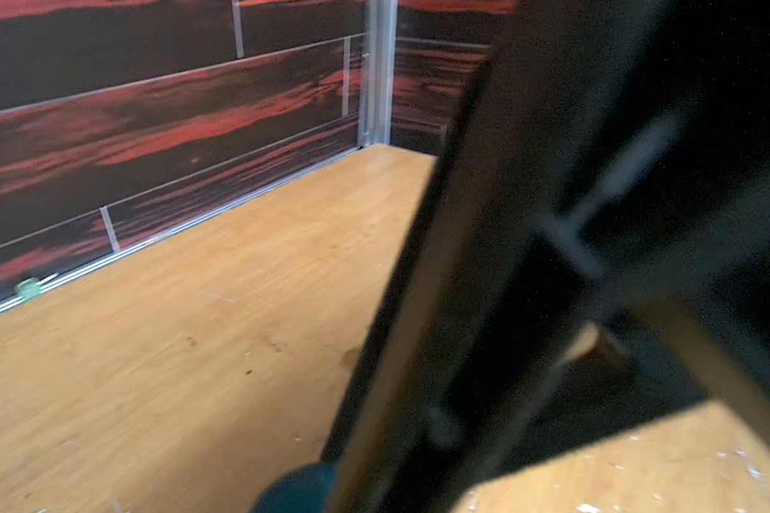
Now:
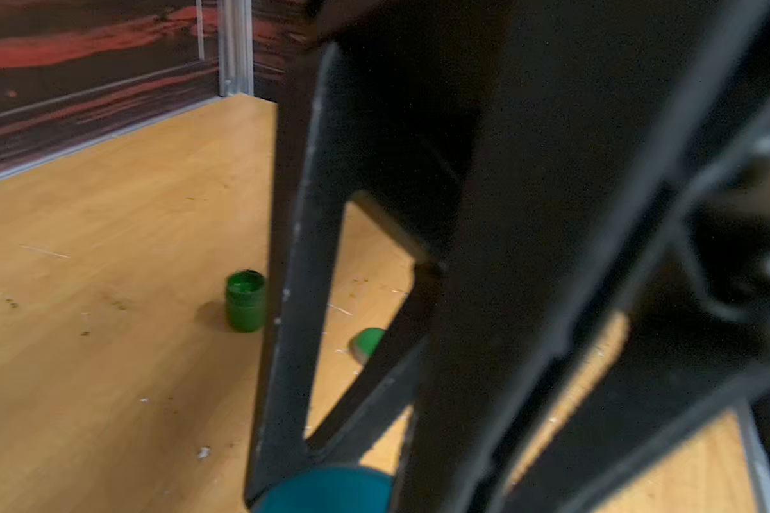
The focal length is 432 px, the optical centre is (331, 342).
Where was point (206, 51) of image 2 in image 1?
[349, 108]
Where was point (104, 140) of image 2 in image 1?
[260, 193]
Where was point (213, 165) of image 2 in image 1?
[354, 214]
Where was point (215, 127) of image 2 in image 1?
[355, 177]
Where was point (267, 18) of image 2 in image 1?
[407, 74]
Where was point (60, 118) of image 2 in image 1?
[228, 177]
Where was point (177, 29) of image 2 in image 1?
[326, 91]
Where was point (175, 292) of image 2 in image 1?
[323, 338]
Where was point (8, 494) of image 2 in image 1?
out of view
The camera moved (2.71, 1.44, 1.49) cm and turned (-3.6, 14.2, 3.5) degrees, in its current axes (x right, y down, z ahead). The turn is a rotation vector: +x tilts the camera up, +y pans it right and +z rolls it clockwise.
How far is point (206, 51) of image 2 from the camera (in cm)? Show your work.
Match in image 1: (349, 108)
Lens distortion: small, but non-square pixels can throw off triangulation
Depth by eye ≈ 68.9 cm
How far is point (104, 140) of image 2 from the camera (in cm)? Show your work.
Match in image 1: (260, 193)
Lens distortion: small, but non-square pixels can throw off triangulation
Depth by eye ≈ 56.6 cm
